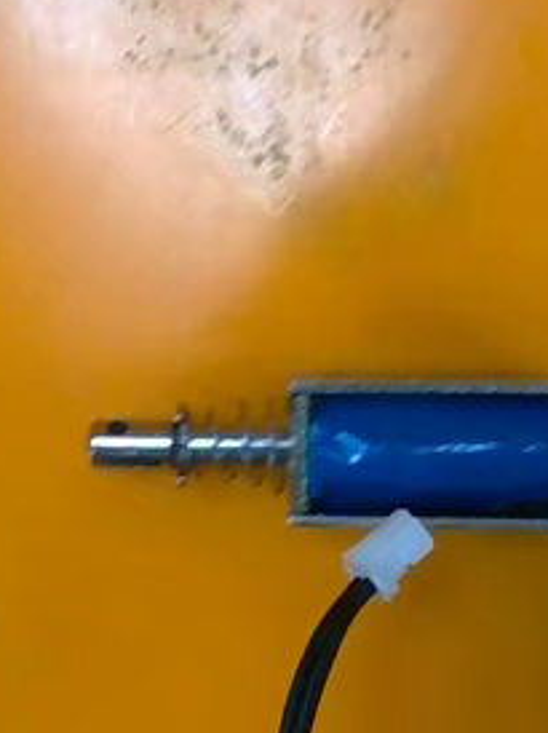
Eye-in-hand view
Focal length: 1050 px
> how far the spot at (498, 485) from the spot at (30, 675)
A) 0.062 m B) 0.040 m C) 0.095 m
A)
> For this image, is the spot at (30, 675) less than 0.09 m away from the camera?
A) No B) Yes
A)
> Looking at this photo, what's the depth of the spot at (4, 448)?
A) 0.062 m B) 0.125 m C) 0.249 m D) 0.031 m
B)
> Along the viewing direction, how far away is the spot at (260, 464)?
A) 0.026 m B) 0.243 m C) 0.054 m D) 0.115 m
D)
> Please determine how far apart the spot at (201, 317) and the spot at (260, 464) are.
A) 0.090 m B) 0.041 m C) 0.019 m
C)
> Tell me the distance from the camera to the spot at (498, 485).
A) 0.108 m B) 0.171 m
A)
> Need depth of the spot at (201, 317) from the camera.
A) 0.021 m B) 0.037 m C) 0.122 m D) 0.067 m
C)
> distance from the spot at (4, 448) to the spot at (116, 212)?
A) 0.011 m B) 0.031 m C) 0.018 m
B)
